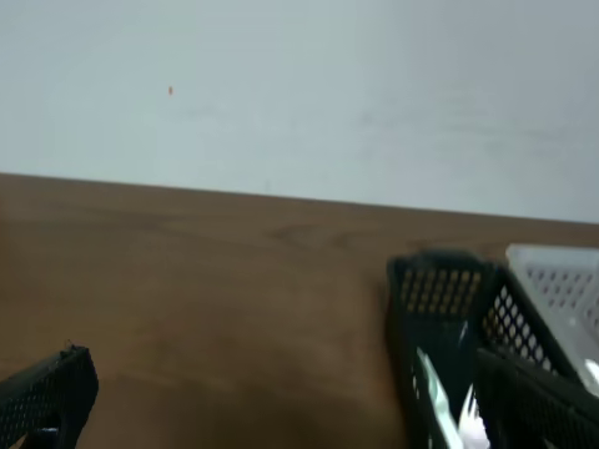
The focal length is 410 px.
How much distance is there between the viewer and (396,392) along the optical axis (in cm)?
39.2

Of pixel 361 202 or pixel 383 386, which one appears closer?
pixel 383 386

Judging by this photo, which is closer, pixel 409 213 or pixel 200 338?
pixel 200 338

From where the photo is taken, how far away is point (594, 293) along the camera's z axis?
18.07 inches

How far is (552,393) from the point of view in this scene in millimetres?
72

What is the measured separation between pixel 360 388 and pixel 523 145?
17.05 inches

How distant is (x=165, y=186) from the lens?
0.662 meters

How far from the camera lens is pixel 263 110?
584 millimetres

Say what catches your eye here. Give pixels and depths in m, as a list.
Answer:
- black basket [439,299]: 0.448 m
- white wall [312,86]: 0.561 m

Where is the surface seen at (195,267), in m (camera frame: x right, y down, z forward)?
(-0.133, 0.055, 0.510)

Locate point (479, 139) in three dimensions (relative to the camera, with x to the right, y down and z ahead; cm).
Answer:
(25.9, -12.3, 59.5)

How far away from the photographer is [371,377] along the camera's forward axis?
1.318ft

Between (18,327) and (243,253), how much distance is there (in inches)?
10.52

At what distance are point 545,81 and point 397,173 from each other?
0.224 metres

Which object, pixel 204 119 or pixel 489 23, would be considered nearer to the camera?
pixel 489 23

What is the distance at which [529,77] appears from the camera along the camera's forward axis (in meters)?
0.543

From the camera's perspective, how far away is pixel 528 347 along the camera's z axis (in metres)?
0.371

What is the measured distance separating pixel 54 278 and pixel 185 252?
0.159 meters
